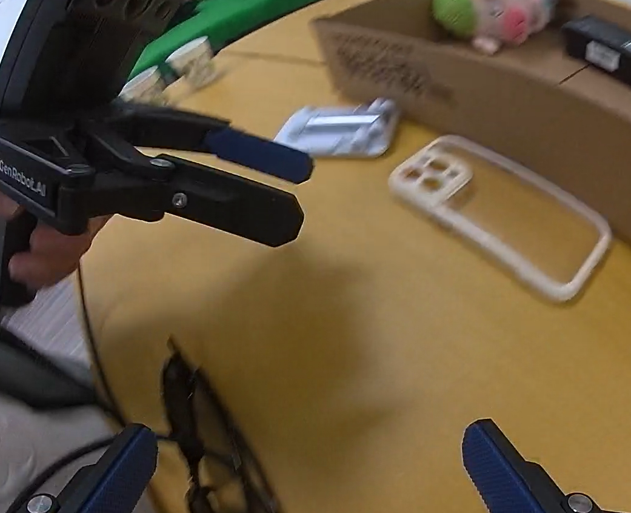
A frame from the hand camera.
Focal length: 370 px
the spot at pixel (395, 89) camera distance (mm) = 282
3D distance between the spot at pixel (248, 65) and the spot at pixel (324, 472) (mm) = 579
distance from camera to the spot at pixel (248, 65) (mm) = 543
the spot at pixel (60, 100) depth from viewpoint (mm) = 127
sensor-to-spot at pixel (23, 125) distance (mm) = 103
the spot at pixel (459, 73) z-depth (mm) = 213
